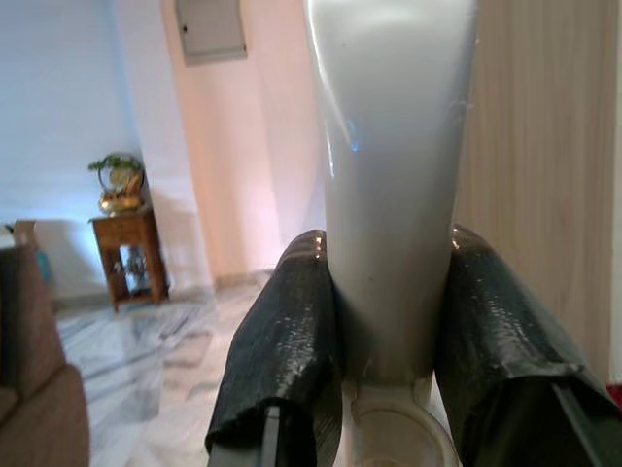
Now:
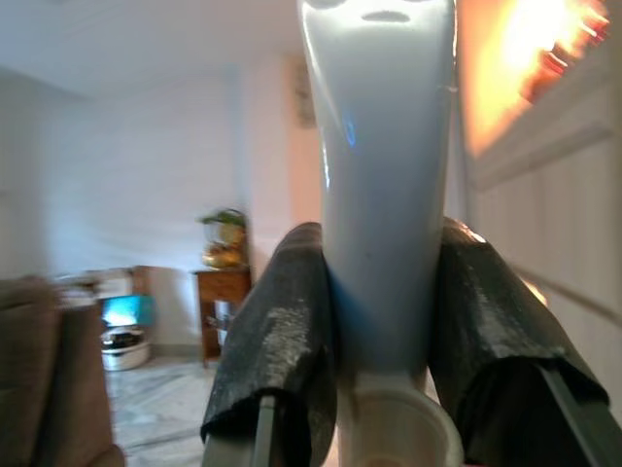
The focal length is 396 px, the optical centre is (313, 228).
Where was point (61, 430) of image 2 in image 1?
[20, 351]
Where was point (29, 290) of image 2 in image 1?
out of view
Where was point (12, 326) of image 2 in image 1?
out of view
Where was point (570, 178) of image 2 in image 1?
hidden
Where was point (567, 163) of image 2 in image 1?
hidden
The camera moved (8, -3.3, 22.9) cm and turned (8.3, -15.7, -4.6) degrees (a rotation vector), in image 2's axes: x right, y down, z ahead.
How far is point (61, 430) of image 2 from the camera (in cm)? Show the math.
In image 1: (20, 351)
Lens distortion: small
Without the rotation = (20, 351) rotated by (-8.3, 15.7, 4.6) degrees = (144, 376)
Shift in x = 144 − 61 = 83 px
Pixels from centre = 144 − 313 = -169 px
Depth = (focal length × move right − pixels from centre × move ahead) / shift = (396 × 8 − (-169) × 22.9) / 83 = (3168 − (-3870.1)) / 83 = 7038.1 / 83 = 84.8 cm
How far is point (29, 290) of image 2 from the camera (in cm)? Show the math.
In image 1: out of view, so can't triangulate
Depth by eye ≈ 85.9 cm
